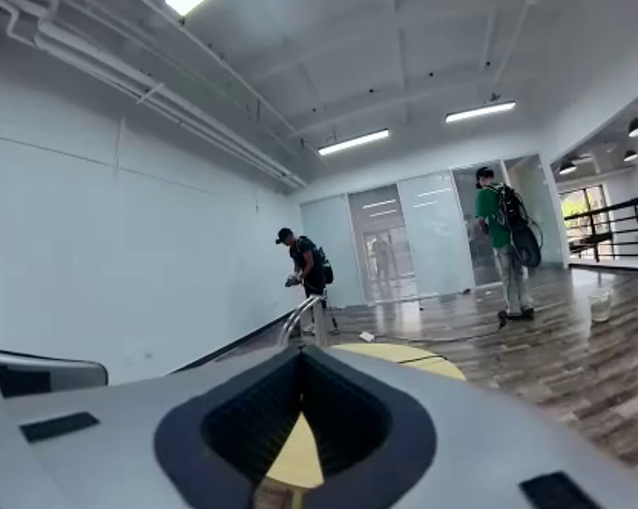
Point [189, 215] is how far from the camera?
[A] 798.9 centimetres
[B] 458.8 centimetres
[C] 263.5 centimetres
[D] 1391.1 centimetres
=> [C]
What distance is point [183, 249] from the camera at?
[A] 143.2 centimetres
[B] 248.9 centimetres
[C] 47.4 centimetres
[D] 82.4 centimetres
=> [B]
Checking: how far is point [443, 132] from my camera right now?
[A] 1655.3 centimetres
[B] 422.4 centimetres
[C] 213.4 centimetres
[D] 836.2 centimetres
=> [B]
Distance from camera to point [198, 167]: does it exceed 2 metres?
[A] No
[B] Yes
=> [B]
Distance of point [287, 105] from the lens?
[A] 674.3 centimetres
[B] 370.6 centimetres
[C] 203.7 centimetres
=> [B]
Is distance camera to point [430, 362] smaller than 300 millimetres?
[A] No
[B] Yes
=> [A]
